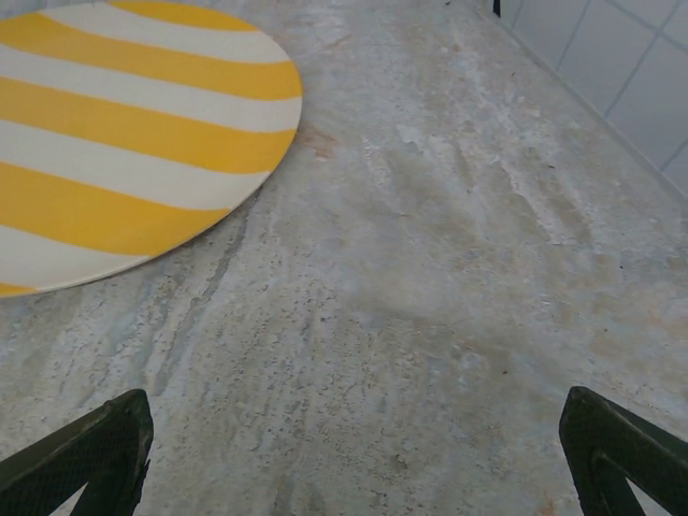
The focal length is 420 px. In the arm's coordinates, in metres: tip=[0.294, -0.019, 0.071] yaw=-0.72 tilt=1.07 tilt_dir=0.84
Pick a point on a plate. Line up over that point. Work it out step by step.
Plate: at (148, 113)
Spot straight below the gripper: (352, 463)
Gap right in the image ≈ -0.121 m
Gap up in the image ≈ 0.186 m
Image right, in the arm's axes = (cos(yaw), sin(yaw)) = (cos(-0.72), sin(-0.72)) = (0.752, -0.659)
Image up, in the arm's axes = (-sin(yaw), cos(yaw)) = (0.659, 0.752)
Move = gap right * image right + gap up * image up = -0.121 * (0.752, -0.659) + 0.186 * (0.659, 0.752) = (0.032, 0.220) m
Target = tip + move = (0.294, -0.019) + (0.032, 0.220) = (0.326, 0.201) m
Length of the move = sqrt(0.032^2 + 0.220^2) = 0.222 m
Lined up before the move (within 0.02 m)? 0.222 >= 0.02, so no
